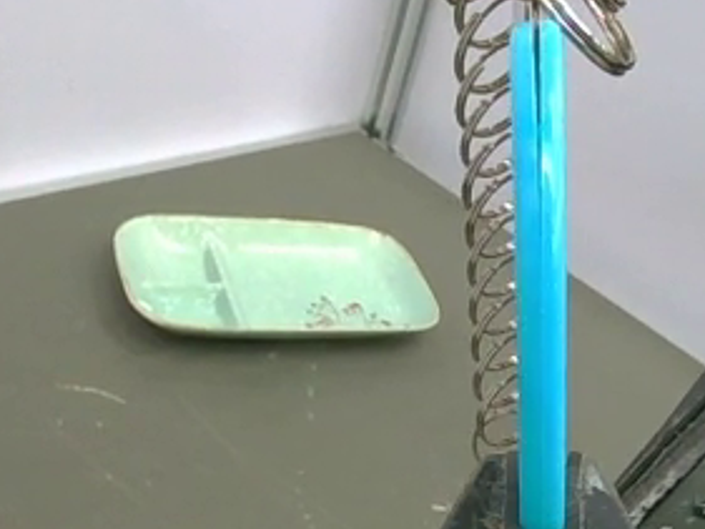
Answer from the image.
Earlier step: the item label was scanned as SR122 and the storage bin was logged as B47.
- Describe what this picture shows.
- A gripper holds a bright blue strip-like object with a metal coil and ring beside it, near a divided pale green dish on a grey-brown surface with pale walls behind.
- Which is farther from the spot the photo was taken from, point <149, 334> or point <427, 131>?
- Point <427, 131>.
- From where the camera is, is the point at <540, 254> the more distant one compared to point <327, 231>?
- No.
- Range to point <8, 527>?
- 52 cm.
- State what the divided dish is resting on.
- A grey-brown flat surface.
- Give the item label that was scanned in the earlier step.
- SR122
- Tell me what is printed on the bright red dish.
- The dish is pale green, with a reddish plant-like design.
